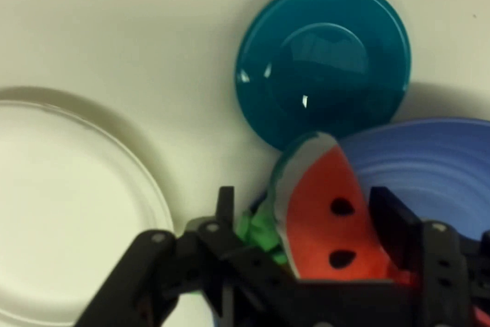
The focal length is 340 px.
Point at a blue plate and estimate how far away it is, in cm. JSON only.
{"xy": [322, 66], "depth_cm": 19.7}
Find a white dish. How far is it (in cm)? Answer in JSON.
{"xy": [51, 198], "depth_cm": 23.4}
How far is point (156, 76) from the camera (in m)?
0.205
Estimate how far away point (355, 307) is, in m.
0.087
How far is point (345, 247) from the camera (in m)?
0.152
